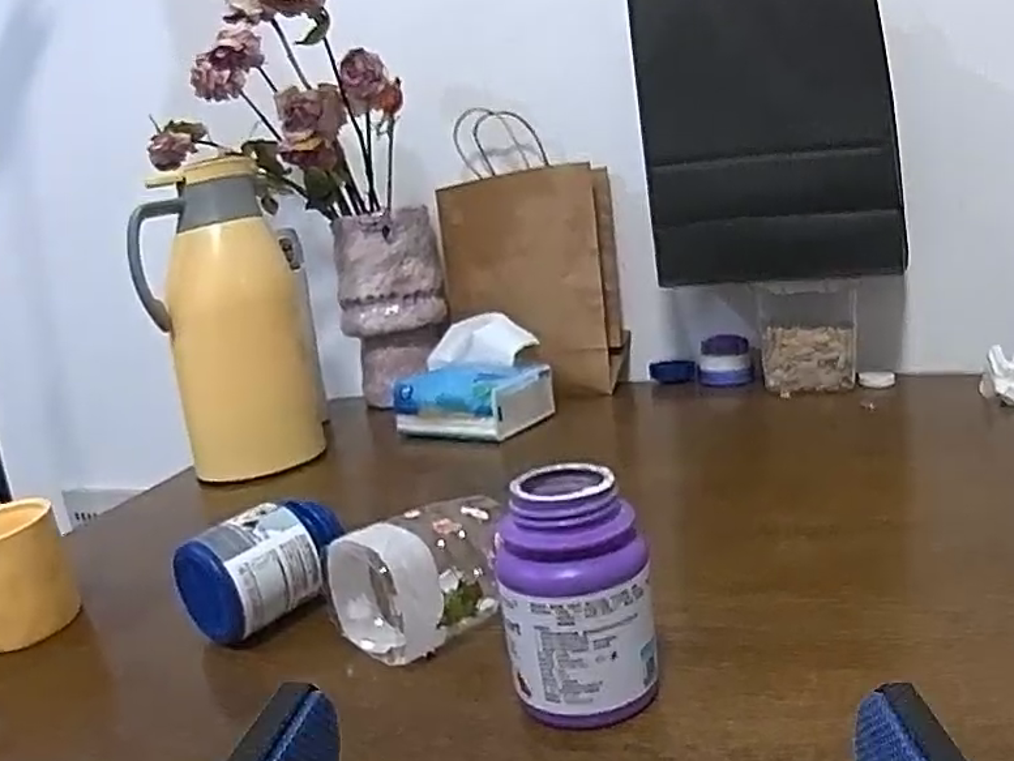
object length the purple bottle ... 10.9 cm
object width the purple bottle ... 5.8 cm
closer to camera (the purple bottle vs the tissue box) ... the purple bottle
